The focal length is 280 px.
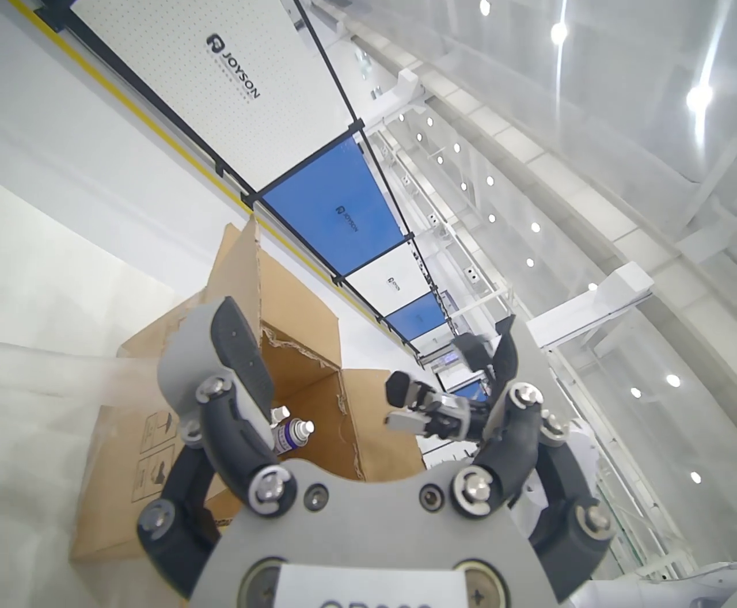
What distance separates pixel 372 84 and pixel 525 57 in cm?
465.7

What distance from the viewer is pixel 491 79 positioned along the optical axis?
7259mm

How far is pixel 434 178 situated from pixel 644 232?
612.9 cm

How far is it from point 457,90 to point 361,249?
8.282 metres

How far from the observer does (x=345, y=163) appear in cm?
234.3

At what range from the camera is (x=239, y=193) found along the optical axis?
226.6 centimetres

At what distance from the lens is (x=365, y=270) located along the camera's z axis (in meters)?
3.494

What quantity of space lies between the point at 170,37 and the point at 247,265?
215.2cm

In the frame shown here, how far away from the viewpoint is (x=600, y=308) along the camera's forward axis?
5991 millimetres

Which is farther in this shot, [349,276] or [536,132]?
[536,132]

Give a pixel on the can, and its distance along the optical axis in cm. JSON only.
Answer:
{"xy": [295, 433], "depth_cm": 42.1}

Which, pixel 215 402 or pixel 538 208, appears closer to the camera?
pixel 215 402

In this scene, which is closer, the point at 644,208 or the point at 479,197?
the point at 644,208

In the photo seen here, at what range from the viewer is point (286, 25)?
1536 mm

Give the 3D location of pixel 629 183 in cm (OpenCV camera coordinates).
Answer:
(554.3, -262.5, 560.8)

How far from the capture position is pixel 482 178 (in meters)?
8.528

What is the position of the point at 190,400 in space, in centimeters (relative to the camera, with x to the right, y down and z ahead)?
(-5.2, 2.7, 7.5)

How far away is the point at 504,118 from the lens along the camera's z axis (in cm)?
761.2
